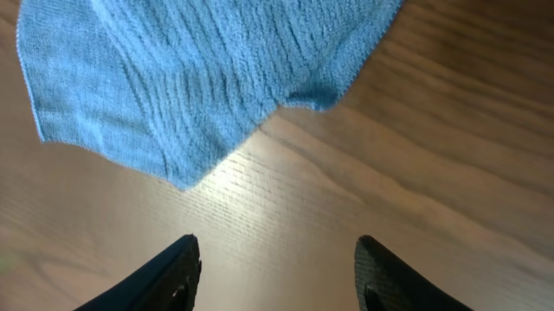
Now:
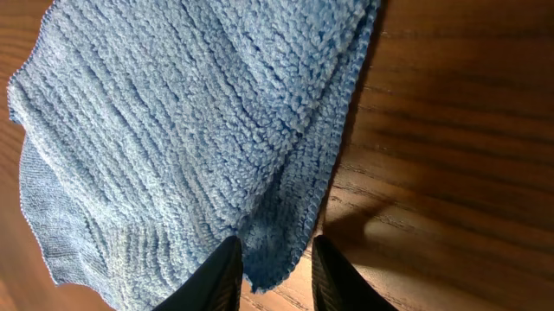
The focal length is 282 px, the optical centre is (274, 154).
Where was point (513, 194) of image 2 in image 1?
[470, 60]
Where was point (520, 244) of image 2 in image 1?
[464, 88]
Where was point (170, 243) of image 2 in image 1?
[240, 81]
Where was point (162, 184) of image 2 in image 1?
[247, 31]
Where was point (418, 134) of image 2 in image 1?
[436, 21]
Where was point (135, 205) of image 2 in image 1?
[203, 50]
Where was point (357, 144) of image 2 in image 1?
[399, 23]
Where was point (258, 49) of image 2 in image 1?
out of view
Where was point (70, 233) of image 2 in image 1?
[72, 88]
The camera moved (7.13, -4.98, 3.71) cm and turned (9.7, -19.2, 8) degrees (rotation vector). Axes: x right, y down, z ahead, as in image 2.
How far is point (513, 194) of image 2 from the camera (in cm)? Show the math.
Same point in image 1: (470, 60)
Lens distortion: small
Without the rotation = (470, 60) rotated by (-9.7, 19.2, -8) degrees = (621, 46)
Disparity in y = 46 - 194 = -148 px
Pixels from centre = 46 - 154 = -108 px
Depth = (focal length · move down - pixels from centre · move ahead) / disparity = (282 · (-4.98) - (-108) · 3.71) / (-148) = (-1404.36 - (-400.68)) / (-148) = -1003.68 / (-148) = 6.8 cm
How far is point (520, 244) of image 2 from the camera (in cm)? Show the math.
Same point in image 1: (464, 88)
Lens distortion: small
Without the rotation = (464, 88) rotated by (-9.7, 19.2, -8) degrees = (623, 81)
Disparity in y = 81 - 244 = -163 px
Pixels from centre = 81 - 154 = -73 px
Depth = (focal length · move down - pixels from centre · move ahead) / disparity = (282 · (-4.98) - (-73) · 3.71) / (-163) = (-1404.36 - (-270.83)) / (-163) = -1133.53 / (-163) = 7.0 cm
